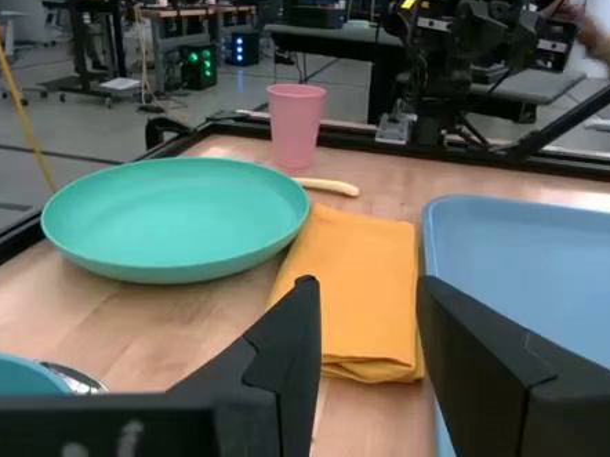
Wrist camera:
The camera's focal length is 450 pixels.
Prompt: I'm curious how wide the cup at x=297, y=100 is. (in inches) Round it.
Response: roughly 3 inches

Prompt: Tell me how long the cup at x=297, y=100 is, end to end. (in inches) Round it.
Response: roughly 5 inches

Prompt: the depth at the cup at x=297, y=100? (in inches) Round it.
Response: roughly 23 inches

